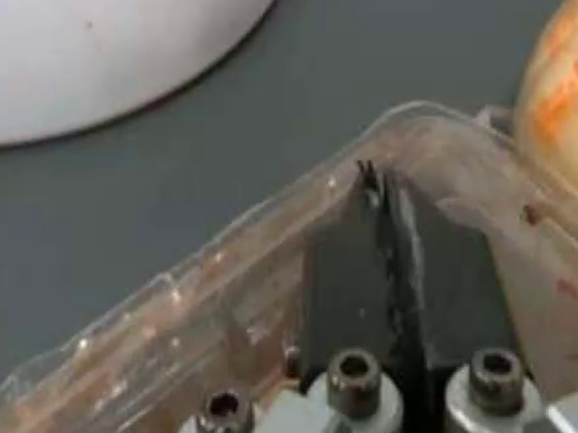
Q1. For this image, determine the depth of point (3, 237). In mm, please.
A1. Roughly 197 mm from the viewpoint.

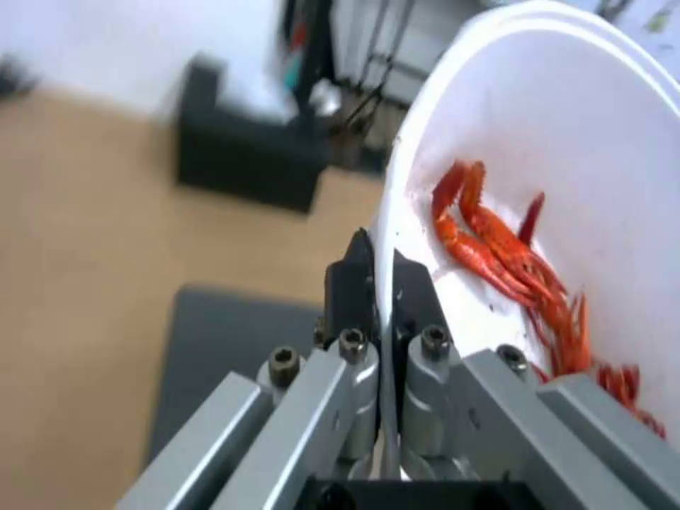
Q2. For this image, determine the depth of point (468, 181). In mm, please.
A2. Roughly 208 mm from the viewpoint.

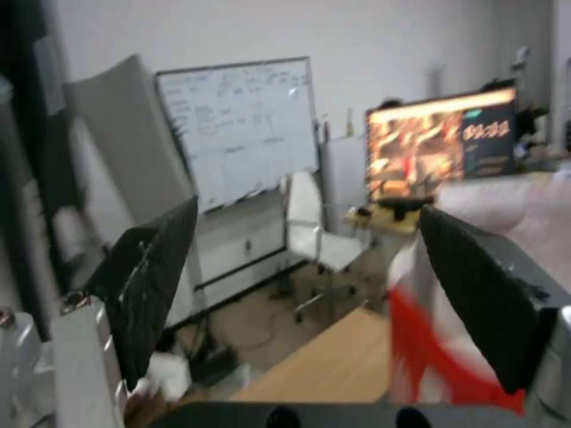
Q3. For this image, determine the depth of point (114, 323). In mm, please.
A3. Roughly 75 mm from the viewpoint.

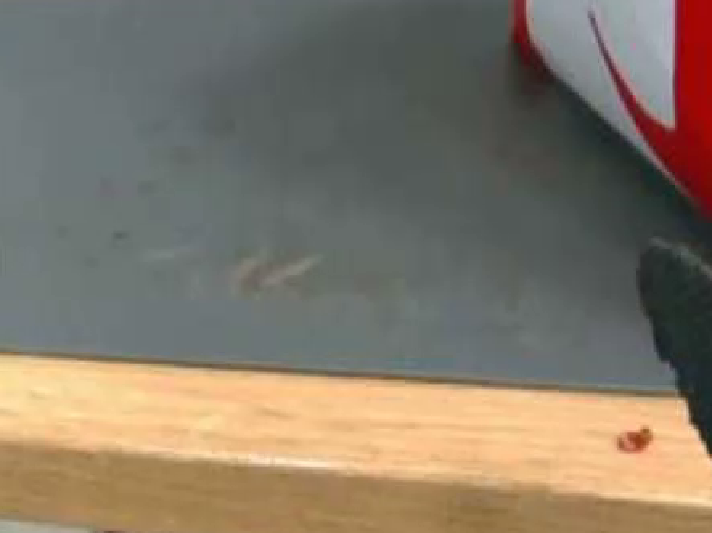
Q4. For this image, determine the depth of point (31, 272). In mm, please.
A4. Roughly 257 mm from the viewpoint.

